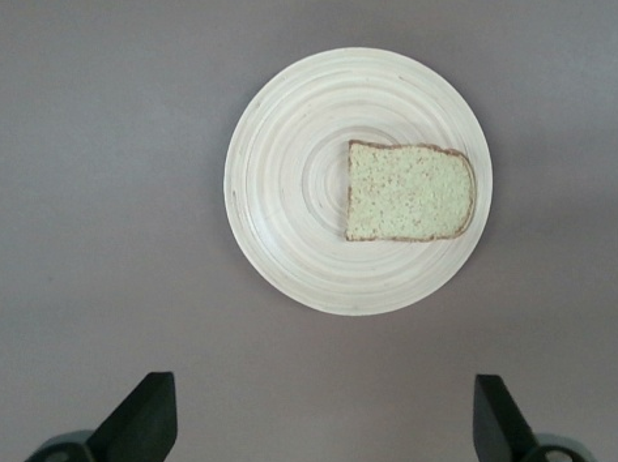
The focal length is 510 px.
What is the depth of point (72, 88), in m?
0.593
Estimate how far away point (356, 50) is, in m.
0.560
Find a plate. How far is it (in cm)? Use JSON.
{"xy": [374, 95], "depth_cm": 57.3}
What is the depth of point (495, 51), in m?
0.591
